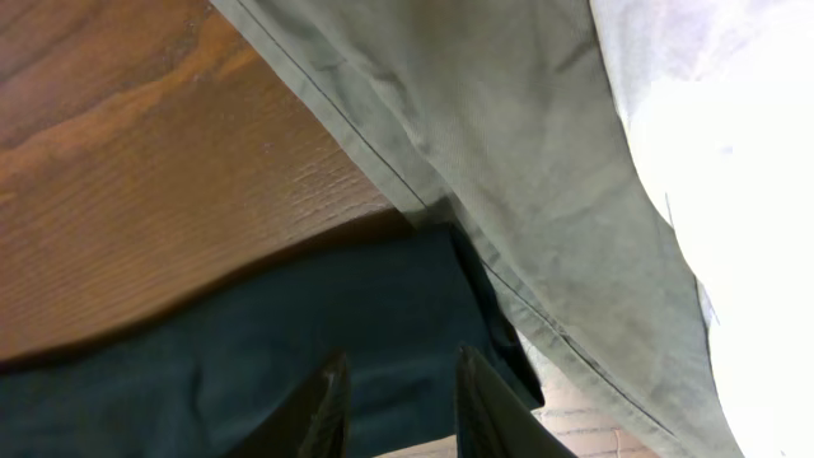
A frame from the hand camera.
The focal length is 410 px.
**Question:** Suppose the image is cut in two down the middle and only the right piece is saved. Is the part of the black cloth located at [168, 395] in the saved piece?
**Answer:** no

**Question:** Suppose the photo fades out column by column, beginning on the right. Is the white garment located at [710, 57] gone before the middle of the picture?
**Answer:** yes

